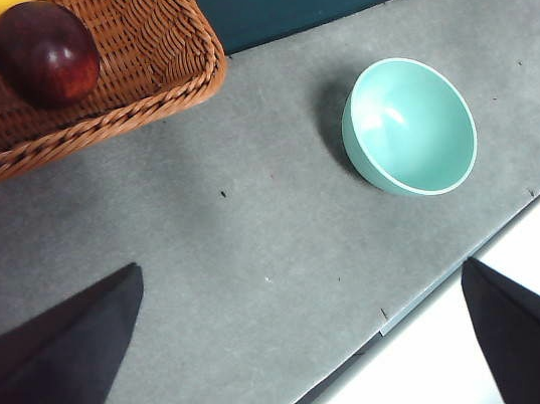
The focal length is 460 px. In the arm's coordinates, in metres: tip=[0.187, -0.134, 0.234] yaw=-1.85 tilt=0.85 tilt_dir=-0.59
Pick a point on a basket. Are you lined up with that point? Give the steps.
Basket: at (163, 64)
Where the gripper would land if lowered straight down: (201, 337)
Error right in the image ≈ -0.050 m
Error up in the image ≈ 0.188 m
Image right, in the arm's axes = (cos(yaw), sin(yaw)) = (cos(-1.85), sin(-1.85)) = (-0.276, -0.961)
Image up, in the arm's axes = (-sin(yaw), cos(yaw)) = (0.961, -0.276)
Move = error right × image right + error up × image up = -0.050 × (-0.276, -0.961) + 0.188 × (0.961, -0.276) = (0.194, -0.004) m
Target = tip + move = (0.187, -0.134) + (0.194, -0.004) = (0.381, -0.138) m
Length of the move = √(0.194² + (-0.004)²) = 0.194 m
Lined up (within 0.02 m)? 0.194 ≥ 0.02, so no
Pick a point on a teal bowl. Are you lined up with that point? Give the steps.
Teal bowl: at (407, 125)
Where the gripper would land if lowered straight down: (201, 337)
Error right in the image ≈ 0.173 m
Error up in the image ≈ 0.190 m
Image right, in the arm's axes = (cos(yaw), sin(yaw)) = (cos(-1.85), sin(-1.85)) = (-0.276, -0.961)
Image up, in the arm's axes = (-sin(yaw), cos(yaw)) = (0.961, -0.276)
Move = error right × image right + error up × image up = 0.173 × (-0.276, -0.961) + 0.190 × (0.961, -0.276) = (0.135, -0.219) m
Target = tip + move = (0.187, -0.134) + (0.135, -0.219) = (0.322, -0.353) m
Length of the move = √(0.135² + (-0.219)²) = 0.257 m
Lined up (within 0.02 m)? 0.257 ≥ 0.02, so no
